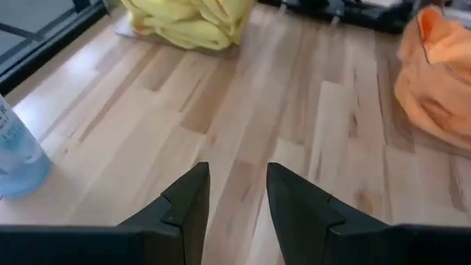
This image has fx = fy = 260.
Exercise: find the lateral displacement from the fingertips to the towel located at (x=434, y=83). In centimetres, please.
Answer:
right by 25.4 cm
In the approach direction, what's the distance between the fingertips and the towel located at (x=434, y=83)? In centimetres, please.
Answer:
21.9 cm
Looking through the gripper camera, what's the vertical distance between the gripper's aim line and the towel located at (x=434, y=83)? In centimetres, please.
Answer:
up by 0.3 cm
